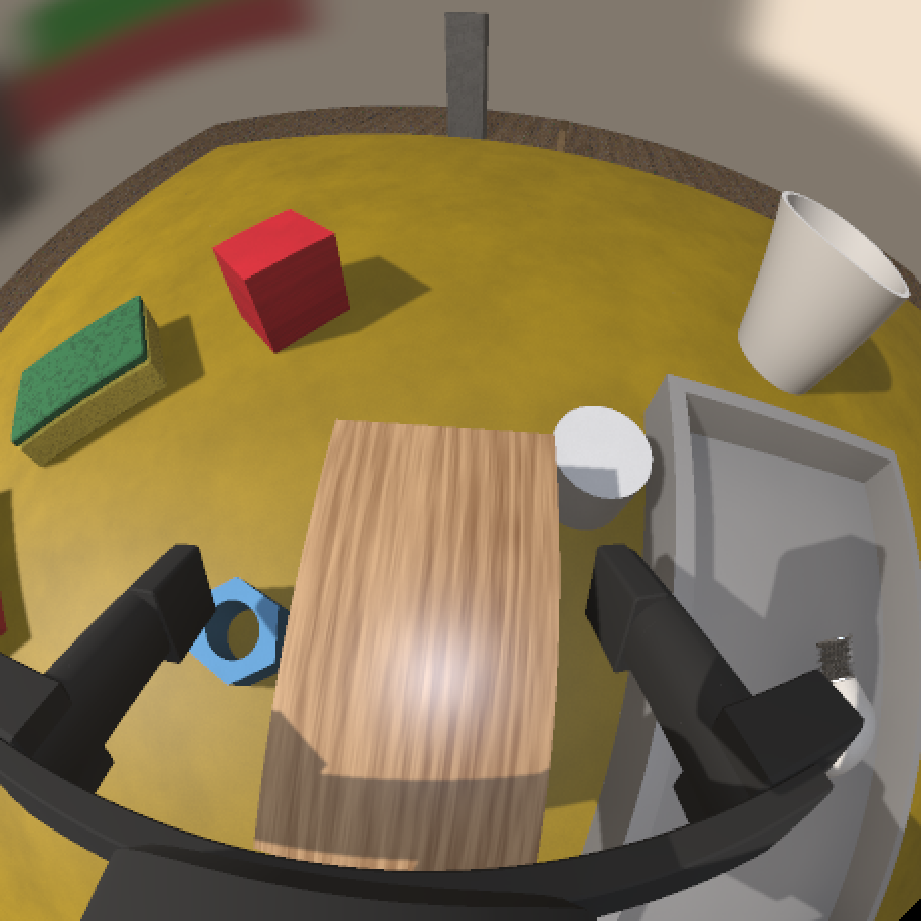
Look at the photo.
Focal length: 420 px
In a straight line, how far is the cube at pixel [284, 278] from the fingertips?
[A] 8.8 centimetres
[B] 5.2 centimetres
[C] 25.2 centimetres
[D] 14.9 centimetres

D

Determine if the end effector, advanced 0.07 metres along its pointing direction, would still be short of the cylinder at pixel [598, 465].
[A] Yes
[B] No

B

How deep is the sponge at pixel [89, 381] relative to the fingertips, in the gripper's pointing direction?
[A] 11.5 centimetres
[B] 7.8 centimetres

B

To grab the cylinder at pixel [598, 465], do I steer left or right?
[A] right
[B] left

A

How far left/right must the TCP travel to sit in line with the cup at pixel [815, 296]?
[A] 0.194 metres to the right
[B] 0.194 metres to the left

A

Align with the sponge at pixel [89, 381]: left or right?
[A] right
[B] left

B

